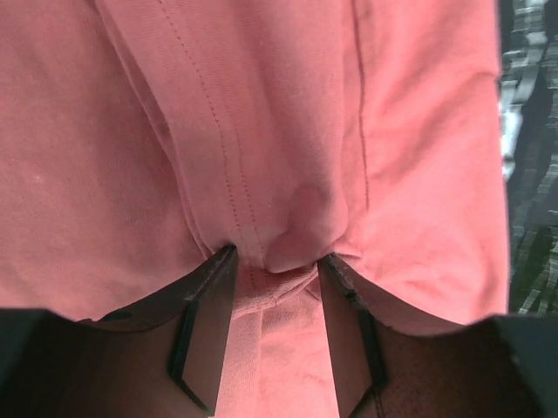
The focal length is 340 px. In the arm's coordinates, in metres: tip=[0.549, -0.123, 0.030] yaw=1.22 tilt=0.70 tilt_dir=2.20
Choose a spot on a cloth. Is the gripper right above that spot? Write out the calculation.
Cloth: pixel (291, 131)
Spot straight below the gripper: (275, 256)
Error right in the picture ≈ 0.006 m
Error up in the picture ≈ 0.053 m
Picture right, in the arm's axes = (cos(yaw), sin(yaw)) = (cos(1.22), sin(1.22)) = (0.344, 0.939)
Picture up, in the arm's axes = (-sin(yaw), cos(yaw)) = (-0.939, 0.344)
Move = error right * picture right + error up * picture up = 0.006 * (0.344, 0.939) + 0.053 * (-0.939, 0.344) = (-0.048, 0.024) m
Goal = tip + move = (0.549, -0.123) + (-0.048, 0.024) = (0.501, -0.099) m
Length of the move = sqrt((-0.048)^2 + 0.024^2) = 0.054 m
Lined up (within 0.02 m)? 0.054 >= 0.02, so no
